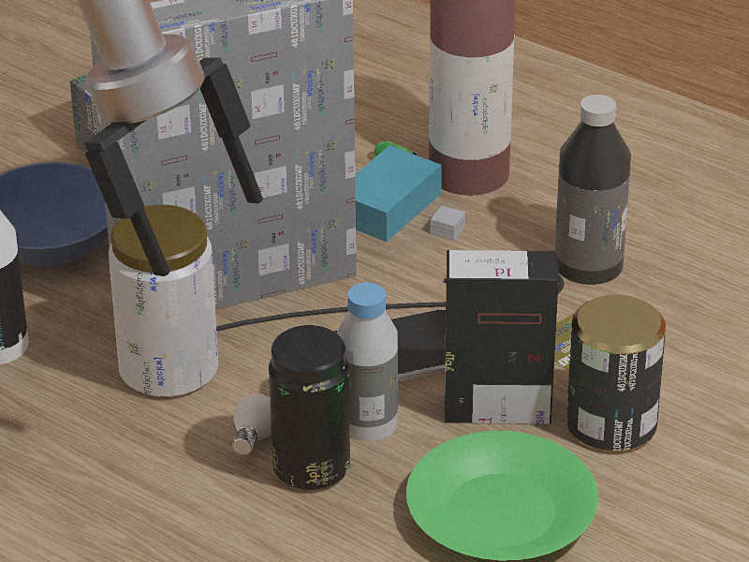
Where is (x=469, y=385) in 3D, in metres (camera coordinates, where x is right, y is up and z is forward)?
(0.077, -0.085, 1.959)

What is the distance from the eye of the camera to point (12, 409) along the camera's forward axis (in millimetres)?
2000

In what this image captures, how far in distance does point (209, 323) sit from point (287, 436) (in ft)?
0.49

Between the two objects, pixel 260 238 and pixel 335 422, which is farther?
pixel 260 238

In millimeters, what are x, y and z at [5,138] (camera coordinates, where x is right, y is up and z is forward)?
(-354, 137, 2321)

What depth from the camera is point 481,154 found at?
7.266 feet

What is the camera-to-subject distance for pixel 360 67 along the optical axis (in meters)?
2.42

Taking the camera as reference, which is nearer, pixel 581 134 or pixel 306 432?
pixel 306 432

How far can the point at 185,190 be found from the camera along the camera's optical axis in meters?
2.02

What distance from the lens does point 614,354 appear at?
1.89 meters

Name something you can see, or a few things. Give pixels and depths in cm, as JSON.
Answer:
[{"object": "jar", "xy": [165, 307], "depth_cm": 194.8}]

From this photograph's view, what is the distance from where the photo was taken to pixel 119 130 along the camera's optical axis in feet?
5.37

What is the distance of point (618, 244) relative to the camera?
6.949ft

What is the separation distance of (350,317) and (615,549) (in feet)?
0.90

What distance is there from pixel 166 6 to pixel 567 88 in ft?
1.84

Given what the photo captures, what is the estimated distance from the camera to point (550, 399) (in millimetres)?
1966

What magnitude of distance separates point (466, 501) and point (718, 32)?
2.16 m

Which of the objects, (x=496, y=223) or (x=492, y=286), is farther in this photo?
(x=496, y=223)
